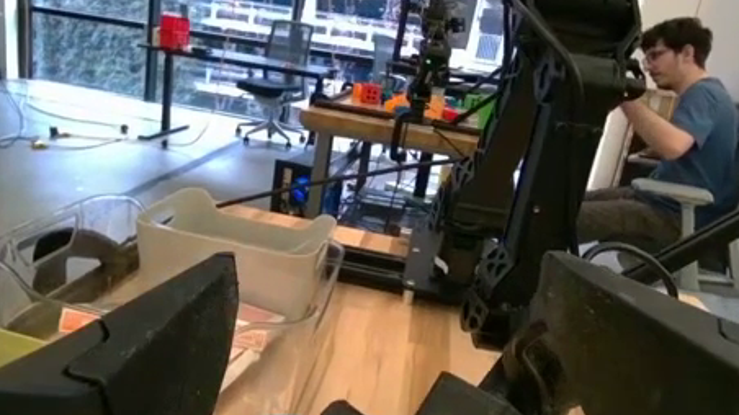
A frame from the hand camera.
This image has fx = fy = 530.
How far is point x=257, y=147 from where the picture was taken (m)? 4.493 m.
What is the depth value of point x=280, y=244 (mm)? Approximately 638 mm.
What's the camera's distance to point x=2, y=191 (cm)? Roughly 290.0 cm from the viewpoint.
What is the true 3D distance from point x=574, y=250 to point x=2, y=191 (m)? About 3.365 m apart.
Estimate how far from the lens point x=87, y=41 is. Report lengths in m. 4.665 m, roughly.
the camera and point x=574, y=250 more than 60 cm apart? No
